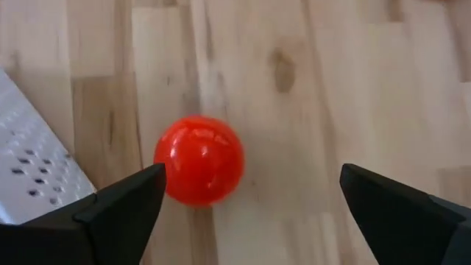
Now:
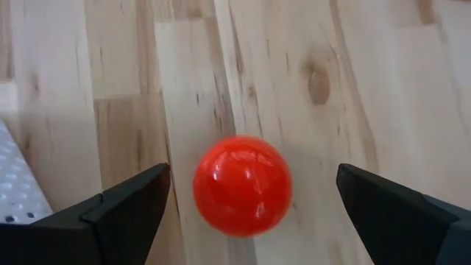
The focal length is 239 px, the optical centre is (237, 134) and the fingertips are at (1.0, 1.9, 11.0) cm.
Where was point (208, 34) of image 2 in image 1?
[182, 22]
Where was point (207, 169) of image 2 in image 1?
[167, 143]
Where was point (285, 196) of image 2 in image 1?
[237, 172]
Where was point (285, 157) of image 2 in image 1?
[242, 137]
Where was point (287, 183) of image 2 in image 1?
[239, 160]
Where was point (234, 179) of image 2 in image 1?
[192, 154]
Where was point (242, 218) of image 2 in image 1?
[197, 190]
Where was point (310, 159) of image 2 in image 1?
[272, 142]
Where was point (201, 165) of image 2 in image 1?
[161, 139]
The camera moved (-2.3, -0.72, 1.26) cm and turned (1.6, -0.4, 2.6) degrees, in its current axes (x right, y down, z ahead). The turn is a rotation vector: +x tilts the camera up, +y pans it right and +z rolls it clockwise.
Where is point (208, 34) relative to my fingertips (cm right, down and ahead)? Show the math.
Same point in image 1: (182, 22)
Lens distortion: small
Without the rotation = (182, 22) rotated by (-1.6, 0.4, -2.6) degrees = (180, 33)
Shift in x = 180 - 208 = -28 px
Pixels from centre = 180 - 237 = -57 px
Depth = (focal length * move right - pixels from centre * move ahead) / shift = (239 * (-2.3) - (-57) * 1.26) / (-28) = (-549.7 - (-71.82)) / (-28) = -477.88 / (-28) = 17.1 cm
Right of the camera = (x - centre x) * depth / focal length = (208 - 237) * 17.1 / 239 = -2.1 cm
Down from the camera = (y - centre y) * depth / focal length = (34 - 134) * 17.1 / 239 = -7.2 cm
From the fingertips = (right, down, depth) - fingertips = (-2.1, -7.2, 17.1) - (1.0, 1.9, 11.0) = (-3.1, -9.1, 6.1) cm
Would closing now pinch that exact spot? no
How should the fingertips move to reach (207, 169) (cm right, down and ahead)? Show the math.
Same point in image 1: (167, 143)
Lens distortion: small
Without the rotation = (167, 143) rotated by (-1.6, 0.4, -2.6) degrees = (169, 153)
Shift in x = 169 - 207 = -38 px
Pixels from centre = 169 - 237 = -68 px
Depth = (focal length * move right - pixels from centre * move ahead) / shift = (239 * (-2.3) - (-68) * 1.26) / (-38) = (-549.7 - (-85.68)) / (-38) = -464.02 / (-38) = 12.2 cm
Right of the camera = (x - centre x) * depth / focal length = (207 - 237) * 12.2 / 239 = -1.5 cm
Down from the camera = (y - centre y) * depth / focal length = (169 - 134) * 12.2 / 239 = 1.8 cm
From the fingertips = (right, down, depth) - fingertips = (-1.5, 1.8, 12.2) - (1.0, 1.9, 11.0) = (-2.5, -0.1, 1.2) cm
Would closing now pinch that exact spot? maybe
